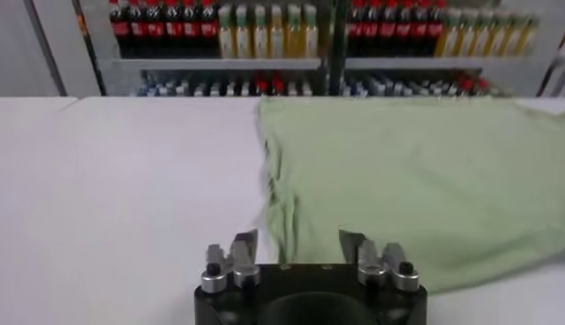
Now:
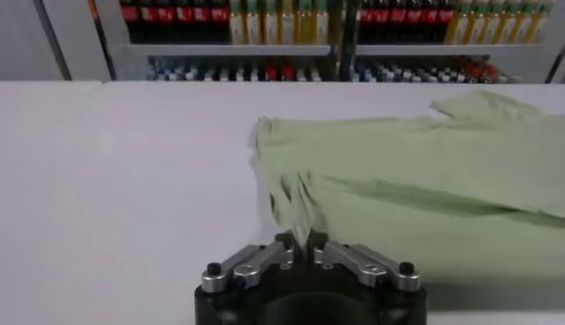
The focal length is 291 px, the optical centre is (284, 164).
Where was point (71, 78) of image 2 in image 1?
[65, 92]
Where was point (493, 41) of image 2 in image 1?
[483, 53]
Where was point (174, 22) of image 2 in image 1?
[164, 37]
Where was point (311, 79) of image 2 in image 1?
[302, 91]
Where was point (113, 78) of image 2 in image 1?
[103, 92]
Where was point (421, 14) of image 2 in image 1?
[410, 28]
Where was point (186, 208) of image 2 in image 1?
[138, 232]
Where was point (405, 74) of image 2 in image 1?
[397, 87]
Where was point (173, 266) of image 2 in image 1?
[112, 297]
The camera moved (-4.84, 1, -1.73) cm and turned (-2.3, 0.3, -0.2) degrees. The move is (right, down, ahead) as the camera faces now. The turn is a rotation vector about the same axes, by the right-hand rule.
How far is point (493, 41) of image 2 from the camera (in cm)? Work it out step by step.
Match in image 1: (483, 53)
Lens distortion: small
With the camera's turn undone = (483, 53) rotated by (2.3, -0.3, 0.2) degrees = (484, 41)
Parallax in x = 484 − 493 = -9 px, too small to triangulate
Depth by eye ≈ 131.6 cm
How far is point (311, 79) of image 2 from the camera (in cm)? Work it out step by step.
Match in image 1: (302, 91)
Lens distortion: small
With the camera's turn undone = (302, 91) rotated by (2.3, -0.3, 0.2) degrees = (301, 79)
Parallax in x = 301 − 311 = -10 px
Pixels from centre = 301 − 284 = 17 px
Depth = (focal length × move right − pixels from centre × move ahead) ÷ parallax = (291 × (-4.84) − 17 × (-1.73)) ÷ (-10) = (-1408.44 − (-29.41)) ÷ (-10) = -1379.03 ÷ (-10) = 137.9 cm
